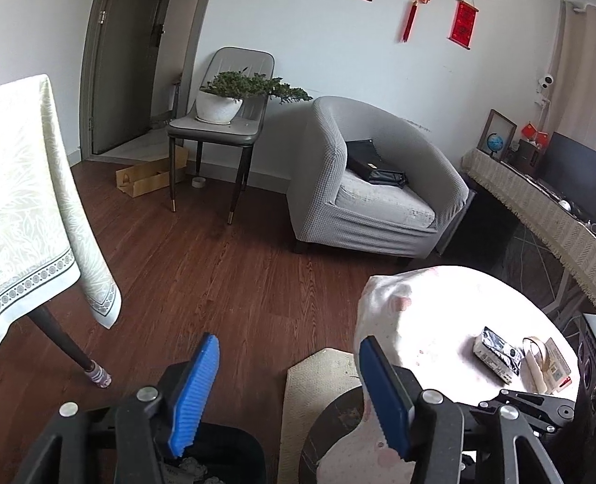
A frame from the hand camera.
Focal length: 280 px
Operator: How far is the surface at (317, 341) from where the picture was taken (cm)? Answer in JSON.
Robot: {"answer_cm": 91}
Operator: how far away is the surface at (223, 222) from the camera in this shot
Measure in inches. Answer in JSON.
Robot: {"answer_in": 53}
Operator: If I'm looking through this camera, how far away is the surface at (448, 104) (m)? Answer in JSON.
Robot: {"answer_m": 1.41}
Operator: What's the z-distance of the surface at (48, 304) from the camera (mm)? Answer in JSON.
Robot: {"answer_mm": 685}
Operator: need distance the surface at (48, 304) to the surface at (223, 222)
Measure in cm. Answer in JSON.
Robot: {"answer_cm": 89}
